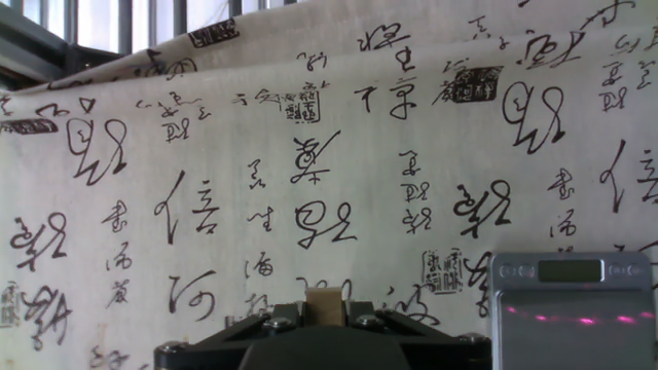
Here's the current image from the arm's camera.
<question>How far do you reckon point (556, 67) is from point (437, 320) (cm)? Tell me briefly.</question>
<answer>My estimate is 18 cm.</answer>
<question>From the camera, how far is point (36, 121) (cm)? Tell me briefly.</question>
<answer>Somewhere near 31 cm.</answer>
<question>What's the depth to point (556, 67) (cm)? Tell me briefly.</question>
<answer>Point (556, 67) sits about 31 cm away.</answer>
